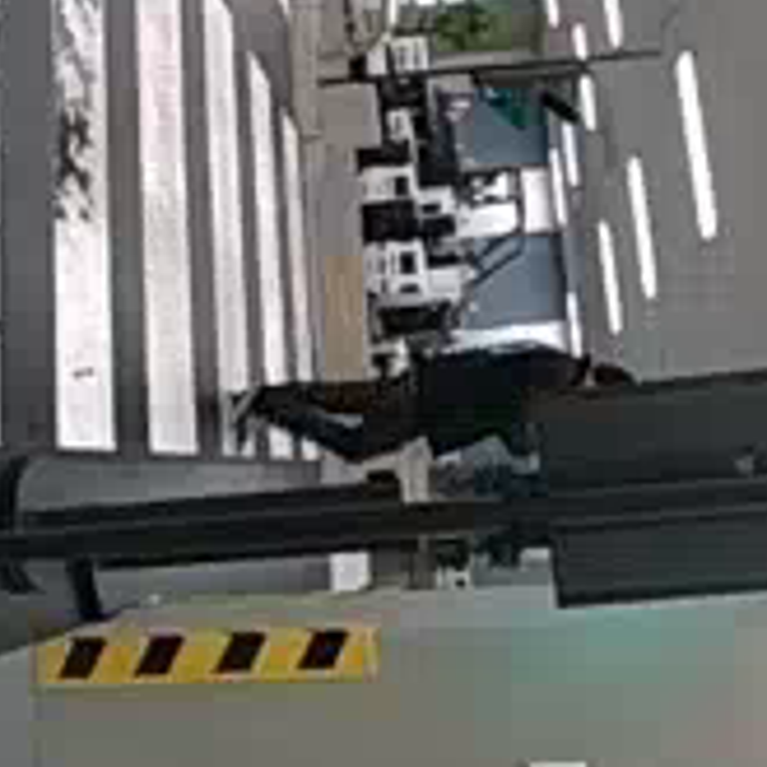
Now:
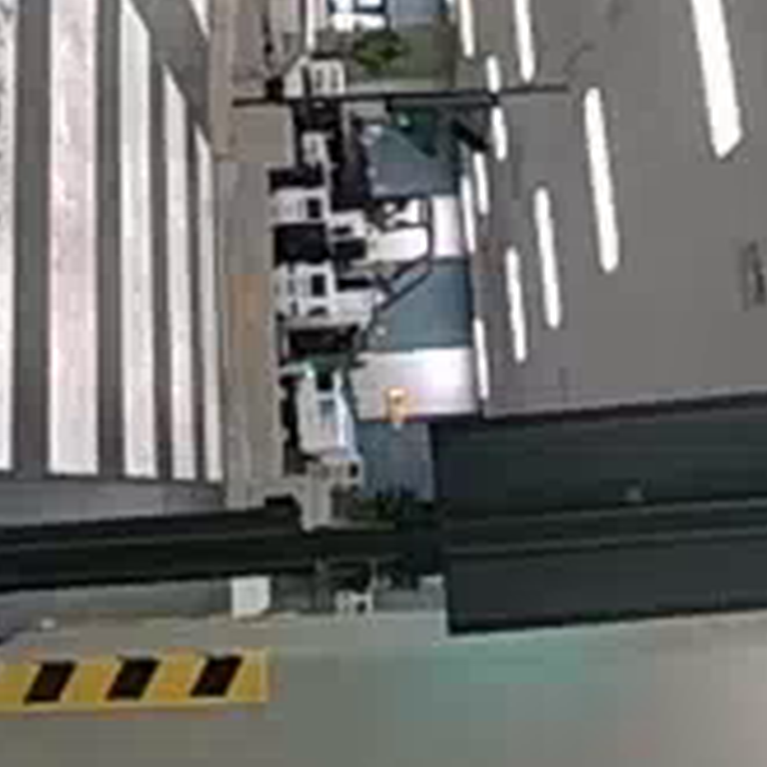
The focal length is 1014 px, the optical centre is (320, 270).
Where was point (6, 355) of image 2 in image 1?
[107, 338]
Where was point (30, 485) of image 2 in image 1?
[134, 465]
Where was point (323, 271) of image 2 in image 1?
[412, 249]
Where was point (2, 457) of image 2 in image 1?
[106, 438]
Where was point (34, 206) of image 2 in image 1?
[128, 192]
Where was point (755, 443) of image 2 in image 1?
out of view
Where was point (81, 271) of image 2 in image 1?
[175, 255]
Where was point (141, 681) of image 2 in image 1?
[250, 654]
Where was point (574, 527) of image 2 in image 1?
[684, 498]
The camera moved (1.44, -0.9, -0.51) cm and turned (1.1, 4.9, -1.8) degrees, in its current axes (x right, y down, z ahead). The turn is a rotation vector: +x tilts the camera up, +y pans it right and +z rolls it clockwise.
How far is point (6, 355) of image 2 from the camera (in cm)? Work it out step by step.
Match in image 1: (107, 338)
Lens distortion: small
With the camera's turn undone = (107, 338) rotated by (-1.1, -4.9, 1.8) degrees = (12, 351)
Disparity in x = 12 - 6 = 6 px, too small to triangulate
Depth by eye ~ 286.3 cm
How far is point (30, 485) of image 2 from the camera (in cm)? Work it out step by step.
Match in image 1: (134, 465)
Lens distortion: small
With the camera's turn undone = (134, 465) rotated by (-1.1, -4.9, 1.8) degrees = (35, 482)
Disparity in x = 35 - 30 = 5 px, too small to triangulate
Depth by eye ~ 291.7 cm
